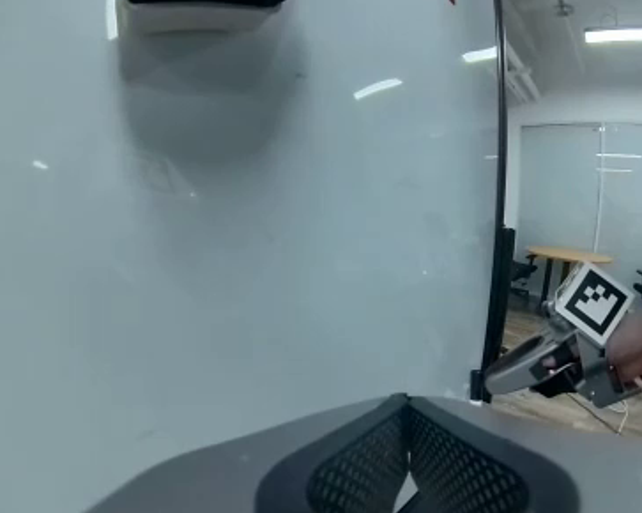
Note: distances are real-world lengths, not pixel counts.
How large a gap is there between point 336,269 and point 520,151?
391.8cm

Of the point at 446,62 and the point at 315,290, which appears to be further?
the point at 446,62

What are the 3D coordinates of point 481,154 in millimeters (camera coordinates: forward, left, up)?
(231, -159, 108)

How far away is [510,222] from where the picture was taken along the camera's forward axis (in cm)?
297.3

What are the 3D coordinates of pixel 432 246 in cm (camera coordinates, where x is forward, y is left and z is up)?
(19.7, -8.7, 0.8)

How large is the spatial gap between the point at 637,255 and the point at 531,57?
290.5cm

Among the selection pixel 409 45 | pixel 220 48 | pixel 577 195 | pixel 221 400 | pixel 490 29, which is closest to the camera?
pixel 220 48

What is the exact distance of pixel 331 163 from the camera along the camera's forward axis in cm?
13.4

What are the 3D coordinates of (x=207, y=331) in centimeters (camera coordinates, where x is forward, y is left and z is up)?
(11.1, 4.8, -3.1)

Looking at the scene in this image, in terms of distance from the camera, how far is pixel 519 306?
245.6 cm

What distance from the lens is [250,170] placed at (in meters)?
0.113

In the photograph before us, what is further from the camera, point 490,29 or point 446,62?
point 490,29

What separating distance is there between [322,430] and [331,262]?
0.084 m

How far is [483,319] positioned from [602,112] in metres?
3.879

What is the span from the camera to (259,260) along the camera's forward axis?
121 millimetres

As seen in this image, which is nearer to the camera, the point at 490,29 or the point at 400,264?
the point at 400,264

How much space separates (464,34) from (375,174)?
7.64 inches

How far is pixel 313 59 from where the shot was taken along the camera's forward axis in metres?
0.118

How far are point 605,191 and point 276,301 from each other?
3.832 m

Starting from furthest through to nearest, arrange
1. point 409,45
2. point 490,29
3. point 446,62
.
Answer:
point 490,29, point 446,62, point 409,45

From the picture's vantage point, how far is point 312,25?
0.113 metres

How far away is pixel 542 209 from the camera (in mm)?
2608

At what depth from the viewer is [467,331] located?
0.854ft
